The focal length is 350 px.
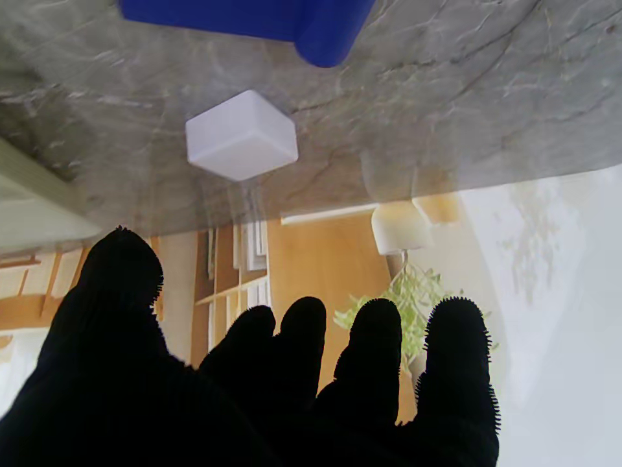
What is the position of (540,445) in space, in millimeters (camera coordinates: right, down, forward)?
(245, 229, 412)

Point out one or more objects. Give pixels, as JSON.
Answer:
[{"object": "blue scraper", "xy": [253, 16]}]

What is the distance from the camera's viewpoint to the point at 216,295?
18.84 inches

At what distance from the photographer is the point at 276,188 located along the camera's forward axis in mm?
394

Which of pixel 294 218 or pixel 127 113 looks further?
pixel 294 218

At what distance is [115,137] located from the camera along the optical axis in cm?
23.9

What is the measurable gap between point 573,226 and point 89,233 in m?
0.565

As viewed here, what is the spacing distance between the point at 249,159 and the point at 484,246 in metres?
0.361

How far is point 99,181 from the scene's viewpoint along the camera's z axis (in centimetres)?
30.4

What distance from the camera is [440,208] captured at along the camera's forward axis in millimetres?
512

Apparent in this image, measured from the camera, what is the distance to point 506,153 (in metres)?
0.402

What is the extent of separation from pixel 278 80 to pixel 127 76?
0.282 feet

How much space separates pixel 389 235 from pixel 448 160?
0.444ft

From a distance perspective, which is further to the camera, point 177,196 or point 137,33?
point 177,196

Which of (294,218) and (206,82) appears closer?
(206,82)

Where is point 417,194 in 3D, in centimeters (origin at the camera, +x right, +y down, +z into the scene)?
(14.1, -5.3, 50.2)

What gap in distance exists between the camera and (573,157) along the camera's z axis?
448mm

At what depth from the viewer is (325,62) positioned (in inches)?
6.53
